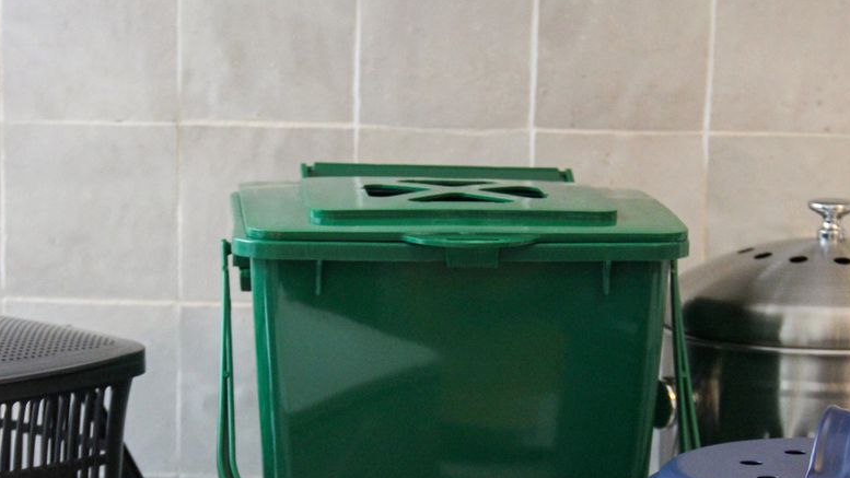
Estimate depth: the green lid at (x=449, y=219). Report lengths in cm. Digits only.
131.0
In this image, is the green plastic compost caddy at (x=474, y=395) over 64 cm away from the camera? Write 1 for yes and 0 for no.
1
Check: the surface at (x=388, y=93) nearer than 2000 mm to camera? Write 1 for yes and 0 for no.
1
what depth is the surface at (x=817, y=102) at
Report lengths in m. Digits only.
1.626
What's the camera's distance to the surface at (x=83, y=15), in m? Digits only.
1.605
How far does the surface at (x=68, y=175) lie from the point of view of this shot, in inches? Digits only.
63.9
